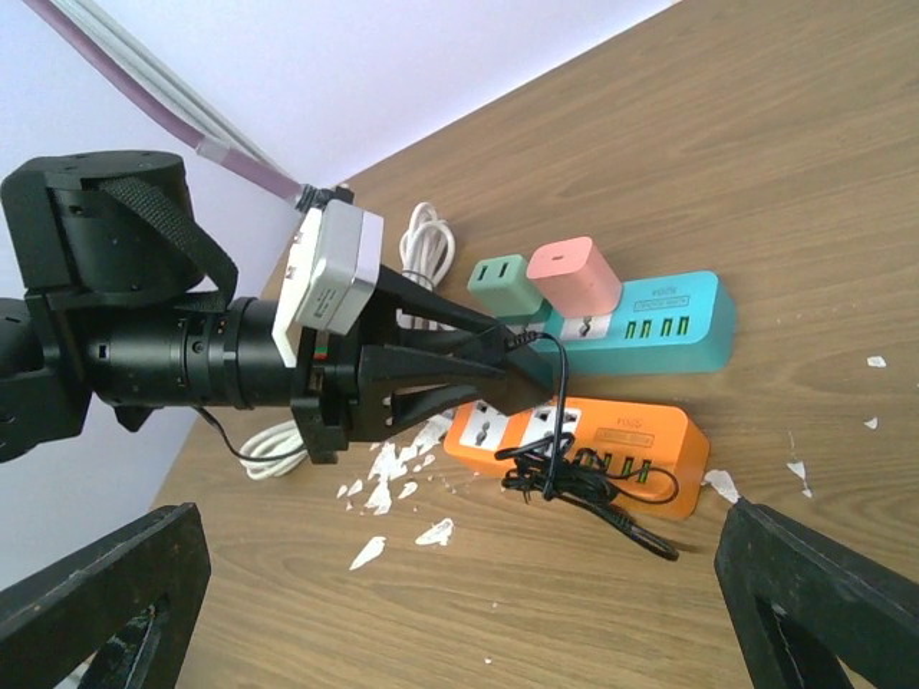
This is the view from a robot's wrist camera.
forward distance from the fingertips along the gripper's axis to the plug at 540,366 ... 0.202 m
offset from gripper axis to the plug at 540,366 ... 0.043 m to the right / 0.075 m down
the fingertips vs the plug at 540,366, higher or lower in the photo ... lower
